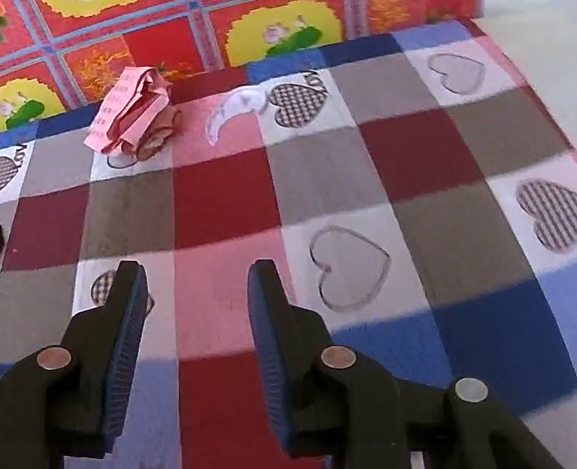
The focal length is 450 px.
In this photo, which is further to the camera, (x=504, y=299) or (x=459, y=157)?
(x=459, y=157)

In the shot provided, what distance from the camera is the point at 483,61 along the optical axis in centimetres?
35.3

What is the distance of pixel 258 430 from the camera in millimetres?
221

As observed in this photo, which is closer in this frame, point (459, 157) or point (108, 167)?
point (459, 157)

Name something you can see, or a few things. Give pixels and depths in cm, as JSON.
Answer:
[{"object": "counter", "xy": [417, 180], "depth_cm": 29.8}]

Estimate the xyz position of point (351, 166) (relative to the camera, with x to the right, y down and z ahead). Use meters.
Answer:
(0.045, -0.047, 0.313)

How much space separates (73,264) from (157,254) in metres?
0.067

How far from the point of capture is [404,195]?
292 mm

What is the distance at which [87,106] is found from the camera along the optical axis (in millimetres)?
408

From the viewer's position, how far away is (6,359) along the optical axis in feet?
0.839

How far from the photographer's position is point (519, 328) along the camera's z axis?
0.229 meters

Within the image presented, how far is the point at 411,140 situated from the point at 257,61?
0.572ft

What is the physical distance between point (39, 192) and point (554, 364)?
1.334 ft

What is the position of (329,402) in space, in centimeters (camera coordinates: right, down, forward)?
(0.9, 3.2, 8.0)

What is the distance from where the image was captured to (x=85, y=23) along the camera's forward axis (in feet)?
1.117

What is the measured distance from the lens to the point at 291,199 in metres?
0.304

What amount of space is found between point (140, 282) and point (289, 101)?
279 mm

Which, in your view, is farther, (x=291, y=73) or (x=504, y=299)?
(x=291, y=73)
